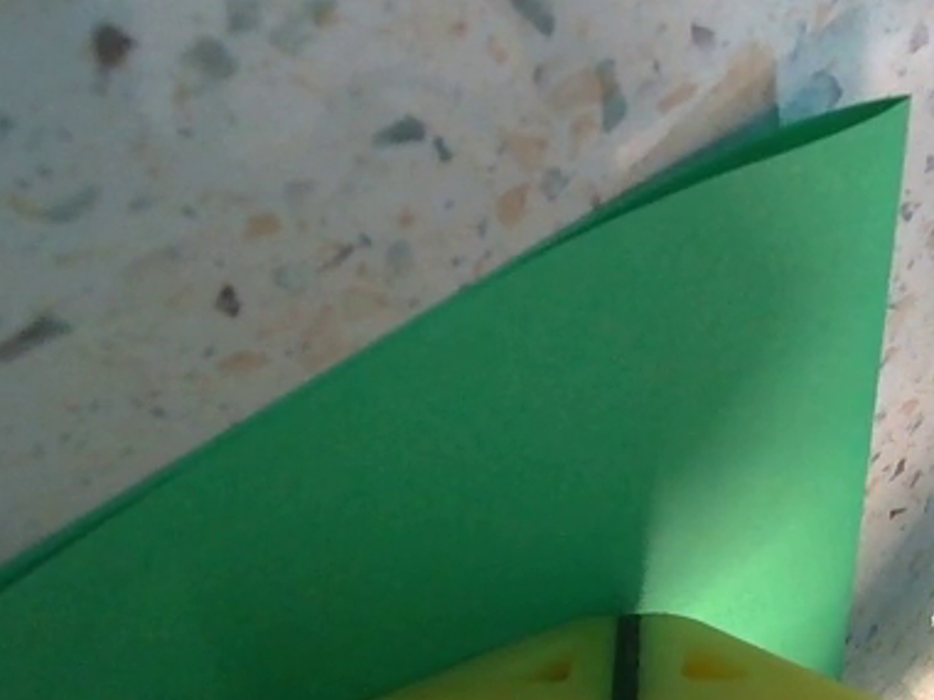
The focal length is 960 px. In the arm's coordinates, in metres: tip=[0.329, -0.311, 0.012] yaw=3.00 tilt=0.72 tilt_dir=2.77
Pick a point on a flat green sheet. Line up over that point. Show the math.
Flat green sheet: pixel (561, 438)
Where the gripper would land: (609, 651)
Gap right in the picture: about -0.006 m
Gap up in the picture: about 0.034 m
Picture right, in the arm's axes = (cos(yaw), sin(yaw)) = (cos(3.00), sin(3.00)) = (-0.990, 0.141)
Picture up, in the arm's axes = (-sin(yaw), cos(yaw)) = (-0.141, -0.990)
Move = gap right * picture right + gap up * picture up = -0.006 * (-0.990, 0.141) + 0.034 * (-0.141, -0.990) = (0.001, -0.035) m
Target = tip + move = (0.329, -0.311) + (0.001, -0.035) = (0.330, -0.346) m
Length of the move = sqrt(0.001^2 + (-0.035)^2) = 0.035 m
Lined up to begin with (within 0.02 m)? 0.035 >= 0.02, so no
